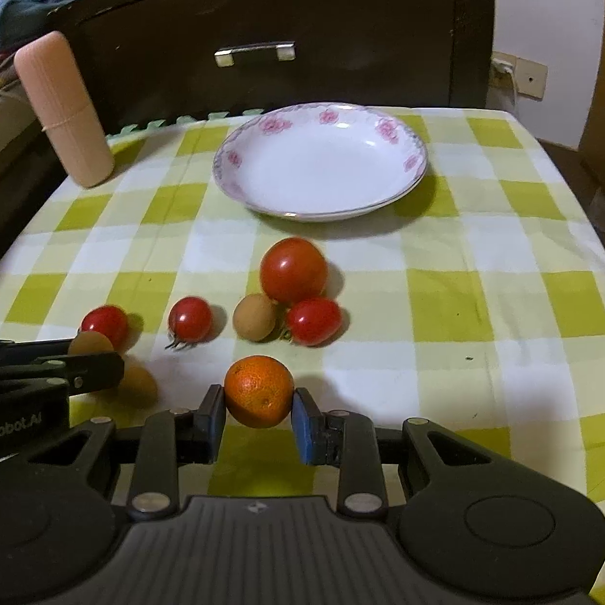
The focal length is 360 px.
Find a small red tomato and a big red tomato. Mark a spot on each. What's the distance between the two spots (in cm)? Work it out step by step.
Small red tomato: at (314, 321), depth: about 20.8 cm
Big red tomato: at (295, 271), depth: about 21.5 cm
Offset in the image plane: about 3.2 cm
Depth offset = 21.5 - 20.8 = 0.7 cm
Total distance = sqrt(offset in the image plane^2 + depth offset^2) = sqrt(3.2^2 + 0.7^2) = 3.3 cm
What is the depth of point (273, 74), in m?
0.366
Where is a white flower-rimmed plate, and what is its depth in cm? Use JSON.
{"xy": [316, 162], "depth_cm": 31.5}
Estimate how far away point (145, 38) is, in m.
0.342
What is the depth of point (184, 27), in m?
0.326
